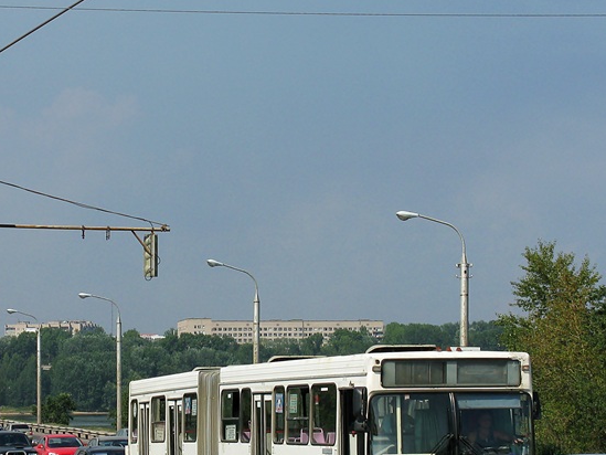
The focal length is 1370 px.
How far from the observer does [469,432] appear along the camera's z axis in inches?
705

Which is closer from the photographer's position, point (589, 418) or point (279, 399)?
point (279, 399)

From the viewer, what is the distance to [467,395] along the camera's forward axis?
18.1 m

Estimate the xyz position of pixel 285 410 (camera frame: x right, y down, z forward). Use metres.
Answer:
(-0.27, 2.75, 20.52)

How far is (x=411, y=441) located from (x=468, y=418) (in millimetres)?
826

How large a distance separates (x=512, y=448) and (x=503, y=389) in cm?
79

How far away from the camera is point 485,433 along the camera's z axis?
18.0 meters

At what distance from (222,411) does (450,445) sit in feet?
21.2

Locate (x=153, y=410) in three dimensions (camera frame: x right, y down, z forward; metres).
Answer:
(-3.04, 3.73, 27.68)

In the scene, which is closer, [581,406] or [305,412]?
[305,412]

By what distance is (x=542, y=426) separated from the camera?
64.1 metres

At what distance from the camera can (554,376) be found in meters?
67.9

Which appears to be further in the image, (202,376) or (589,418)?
(589,418)

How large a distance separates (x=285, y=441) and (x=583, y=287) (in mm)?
58277

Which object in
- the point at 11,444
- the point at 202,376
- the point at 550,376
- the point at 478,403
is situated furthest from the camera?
the point at 550,376

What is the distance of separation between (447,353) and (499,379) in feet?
2.59

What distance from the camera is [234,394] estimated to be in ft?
75.2

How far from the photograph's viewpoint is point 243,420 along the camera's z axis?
2236 centimetres

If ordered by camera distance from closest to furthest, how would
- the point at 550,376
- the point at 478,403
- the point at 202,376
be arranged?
the point at 478,403 < the point at 202,376 < the point at 550,376

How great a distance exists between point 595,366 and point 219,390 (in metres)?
43.9

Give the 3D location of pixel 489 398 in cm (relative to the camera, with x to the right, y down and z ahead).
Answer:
(246, 225, 1815)

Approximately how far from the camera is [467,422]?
17935mm

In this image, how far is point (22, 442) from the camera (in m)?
49.8
